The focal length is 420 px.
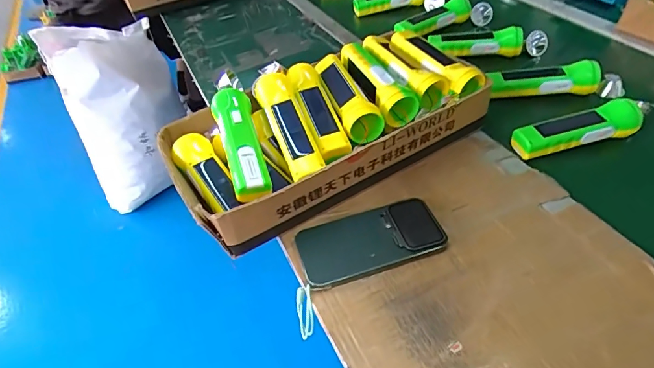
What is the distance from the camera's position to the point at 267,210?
459mm

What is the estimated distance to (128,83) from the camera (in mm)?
1313

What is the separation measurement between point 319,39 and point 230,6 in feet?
1.003

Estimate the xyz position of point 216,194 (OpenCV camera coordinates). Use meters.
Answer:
(-0.134, 0.012, 0.503)

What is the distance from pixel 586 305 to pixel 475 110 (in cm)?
27.9

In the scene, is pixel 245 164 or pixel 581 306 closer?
pixel 581 306

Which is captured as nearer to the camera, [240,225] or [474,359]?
[474,359]

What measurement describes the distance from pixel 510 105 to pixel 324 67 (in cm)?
31.6

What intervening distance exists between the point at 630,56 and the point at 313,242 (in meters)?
0.743

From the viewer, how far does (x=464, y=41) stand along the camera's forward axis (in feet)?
2.516

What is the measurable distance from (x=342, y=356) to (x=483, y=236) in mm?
213

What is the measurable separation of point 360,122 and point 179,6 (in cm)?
73.2

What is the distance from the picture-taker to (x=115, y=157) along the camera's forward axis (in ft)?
4.667

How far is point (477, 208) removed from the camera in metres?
0.511

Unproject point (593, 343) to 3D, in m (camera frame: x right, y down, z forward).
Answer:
(0.242, 0.145, 0.377)

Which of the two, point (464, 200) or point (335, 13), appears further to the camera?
point (335, 13)

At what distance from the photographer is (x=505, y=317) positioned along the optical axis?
1.330ft

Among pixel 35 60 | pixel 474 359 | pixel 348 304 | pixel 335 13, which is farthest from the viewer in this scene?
pixel 35 60

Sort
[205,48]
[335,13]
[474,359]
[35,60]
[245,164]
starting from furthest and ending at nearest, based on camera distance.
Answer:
[35,60] → [335,13] → [205,48] → [245,164] → [474,359]

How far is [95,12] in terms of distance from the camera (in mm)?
1421

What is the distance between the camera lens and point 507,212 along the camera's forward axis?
0.501 m

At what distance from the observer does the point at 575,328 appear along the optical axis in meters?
0.390

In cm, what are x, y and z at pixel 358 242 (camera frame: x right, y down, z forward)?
(3.6, 6.7, 47.2)
